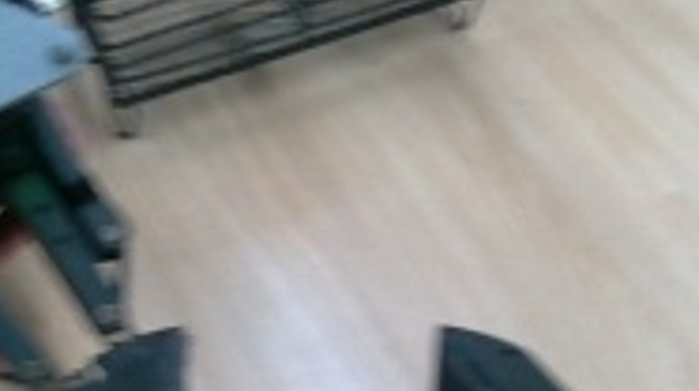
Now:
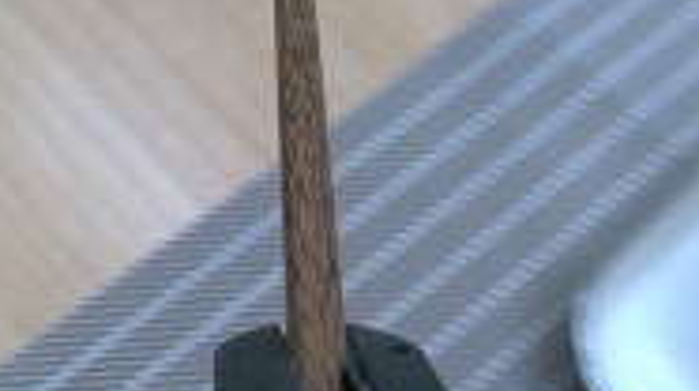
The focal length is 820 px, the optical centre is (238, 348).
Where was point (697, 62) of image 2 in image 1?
out of view
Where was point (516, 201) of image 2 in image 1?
out of view
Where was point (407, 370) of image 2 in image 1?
on the gripper
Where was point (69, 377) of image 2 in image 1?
out of view
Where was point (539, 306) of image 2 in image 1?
out of view
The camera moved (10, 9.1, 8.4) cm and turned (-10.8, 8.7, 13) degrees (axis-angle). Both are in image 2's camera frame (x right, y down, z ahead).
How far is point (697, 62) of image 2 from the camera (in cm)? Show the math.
Same point in image 1: out of view, so can't triangulate
Depth by eye ≈ 22.4 cm
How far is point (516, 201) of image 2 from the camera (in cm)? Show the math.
Same point in image 1: out of view, so can't triangulate
Depth by eye ≈ 21.0 cm
